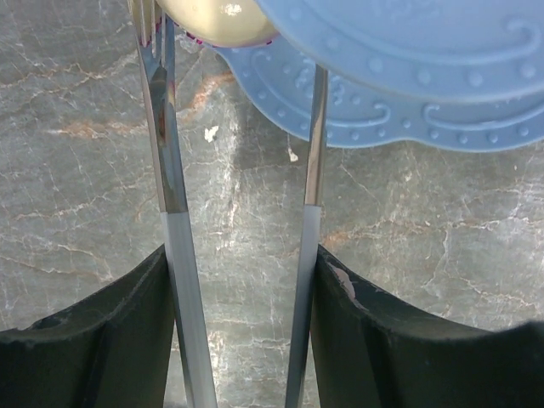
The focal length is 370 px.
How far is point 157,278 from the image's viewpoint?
114mm

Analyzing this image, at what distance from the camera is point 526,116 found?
173mm

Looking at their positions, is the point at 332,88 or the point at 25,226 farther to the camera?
the point at 25,226

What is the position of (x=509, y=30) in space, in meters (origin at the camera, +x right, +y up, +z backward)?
(0.046, 0.034, -0.074)

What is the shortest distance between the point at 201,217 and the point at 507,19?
0.180 meters

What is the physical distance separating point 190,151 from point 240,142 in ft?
0.099

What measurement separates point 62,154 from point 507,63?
8.89 inches

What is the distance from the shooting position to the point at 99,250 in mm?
239

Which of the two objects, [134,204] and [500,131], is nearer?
[500,131]

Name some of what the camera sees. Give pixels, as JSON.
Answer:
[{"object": "cream treat", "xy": [216, 15]}]

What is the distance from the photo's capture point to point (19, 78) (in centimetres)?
20.2

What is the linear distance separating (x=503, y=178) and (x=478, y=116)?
1.82 inches

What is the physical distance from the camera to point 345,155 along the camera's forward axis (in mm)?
204

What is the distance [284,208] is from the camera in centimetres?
21.8

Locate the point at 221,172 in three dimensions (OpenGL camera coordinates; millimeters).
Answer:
(-30, 18, -213)

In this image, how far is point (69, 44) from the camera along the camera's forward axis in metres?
0.194

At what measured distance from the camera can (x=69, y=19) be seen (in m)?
0.189

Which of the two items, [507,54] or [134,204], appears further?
[134,204]
